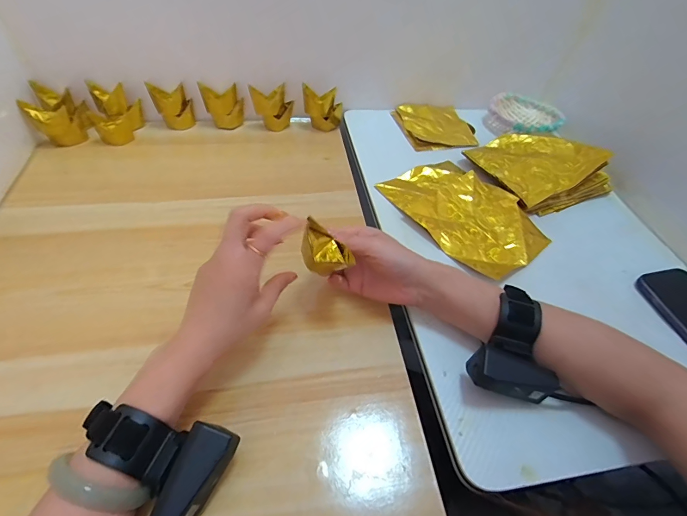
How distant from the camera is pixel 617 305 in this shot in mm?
438

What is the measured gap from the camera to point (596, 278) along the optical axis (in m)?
0.458

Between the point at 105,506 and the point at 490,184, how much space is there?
1.762 ft

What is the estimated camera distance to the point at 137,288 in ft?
1.303

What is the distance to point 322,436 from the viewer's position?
308mm

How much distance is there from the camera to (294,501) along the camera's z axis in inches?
10.97

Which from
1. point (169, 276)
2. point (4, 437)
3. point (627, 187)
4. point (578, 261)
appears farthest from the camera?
point (627, 187)

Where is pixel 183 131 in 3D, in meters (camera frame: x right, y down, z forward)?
(-0.263, -0.207, 0.600)

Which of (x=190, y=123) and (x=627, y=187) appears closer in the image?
(x=627, y=187)

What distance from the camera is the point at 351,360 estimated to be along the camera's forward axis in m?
0.354

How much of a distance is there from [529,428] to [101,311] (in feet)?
1.403

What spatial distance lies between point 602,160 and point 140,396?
2.064 ft

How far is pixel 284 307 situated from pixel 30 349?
0.780ft

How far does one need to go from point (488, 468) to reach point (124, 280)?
0.401 m

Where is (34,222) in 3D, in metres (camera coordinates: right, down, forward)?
(-0.381, -0.044, 0.451)

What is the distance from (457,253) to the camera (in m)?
0.446

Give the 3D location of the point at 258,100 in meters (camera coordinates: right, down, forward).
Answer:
(-0.137, -0.254, 0.591)

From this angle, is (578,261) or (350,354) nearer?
(350,354)

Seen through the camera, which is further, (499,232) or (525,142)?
(525,142)

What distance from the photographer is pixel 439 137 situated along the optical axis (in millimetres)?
625

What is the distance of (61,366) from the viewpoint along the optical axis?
0.335m

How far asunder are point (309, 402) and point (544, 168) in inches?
18.10

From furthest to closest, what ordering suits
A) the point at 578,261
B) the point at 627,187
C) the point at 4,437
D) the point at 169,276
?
the point at 627,187
the point at 578,261
the point at 169,276
the point at 4,437
